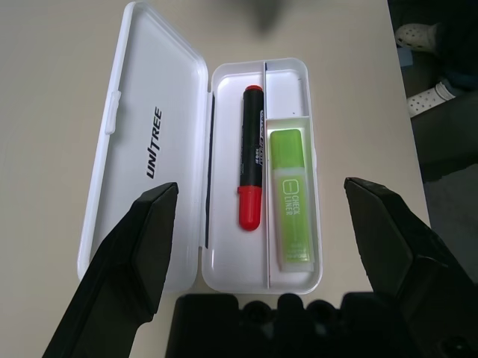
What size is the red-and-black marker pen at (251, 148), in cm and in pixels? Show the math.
Physical size ≈ 12.5 cm
Opposite edges: (248, 230), (254, 85)
Apparent size = sqrt((254 - 248)^2 + (230 - 85)^2) = 145 px
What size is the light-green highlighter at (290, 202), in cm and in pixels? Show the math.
Physical size ≈ 11.3 cm
Opposite edges: (284, 130), (297, 271)
Apparent size = sqrt((297 - 284)^2 + (271 - 130)^2) = 142 px
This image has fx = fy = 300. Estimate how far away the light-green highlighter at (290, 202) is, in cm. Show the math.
Distance = focal length * physical size / apparent size = 300 * 11.3 / 142 = 23.9 cm
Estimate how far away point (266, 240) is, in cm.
23.0
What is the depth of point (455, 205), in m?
0.933
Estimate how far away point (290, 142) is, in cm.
23.8
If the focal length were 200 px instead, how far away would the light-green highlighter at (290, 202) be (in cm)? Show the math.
Distance = focal length * physical size / apparent size = 200 * 11.3 / 142 = 15.9 cm
